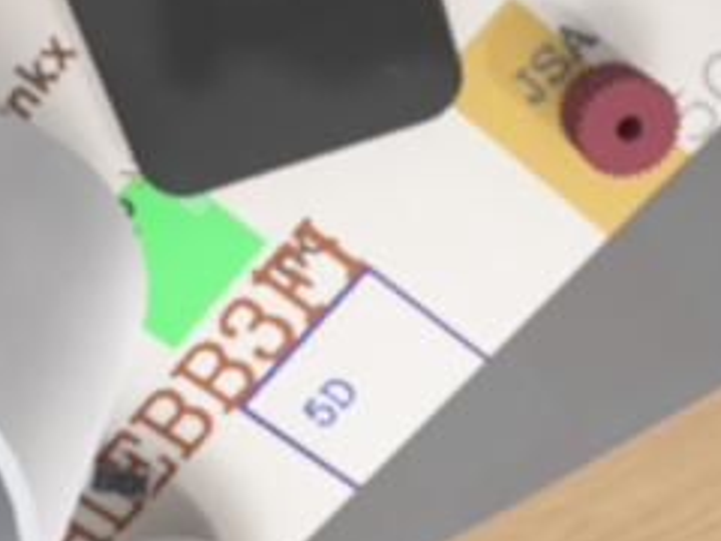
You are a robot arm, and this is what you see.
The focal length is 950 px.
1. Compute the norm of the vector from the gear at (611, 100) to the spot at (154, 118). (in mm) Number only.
99
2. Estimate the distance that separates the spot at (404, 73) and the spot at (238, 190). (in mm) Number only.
49
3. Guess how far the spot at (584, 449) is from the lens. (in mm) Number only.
259
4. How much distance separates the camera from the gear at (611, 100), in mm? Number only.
201
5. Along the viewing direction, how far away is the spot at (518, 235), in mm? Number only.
232
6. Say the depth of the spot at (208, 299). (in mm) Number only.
235
